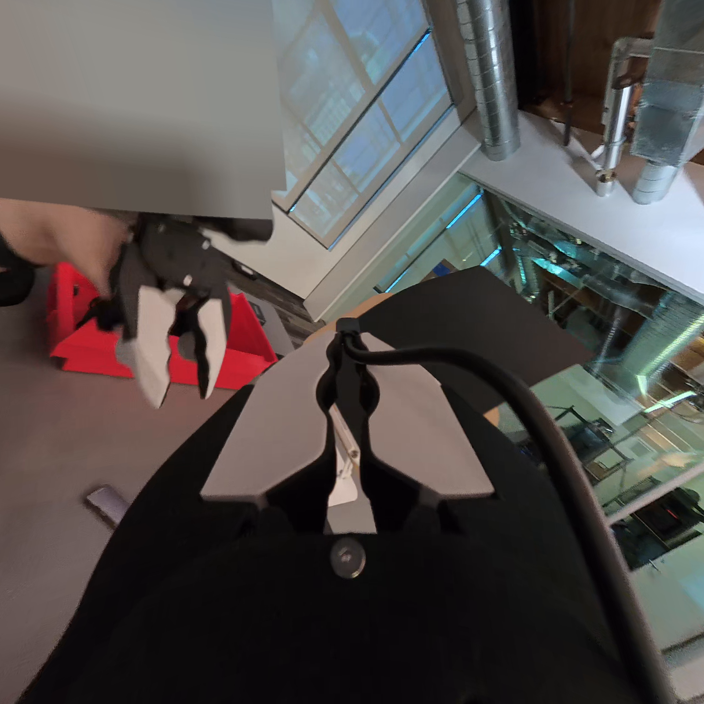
> Need depth of the spot at [506, 70] from the camera.
About 237 cm.
> Going by depth from the camera, is the spot at [171, 244] the nearer one relative to the spot at [332, 304]? Answer yes or no.
Yes.
> Give me the range from the camera to the spot at [316, 308].
About 385 cm.
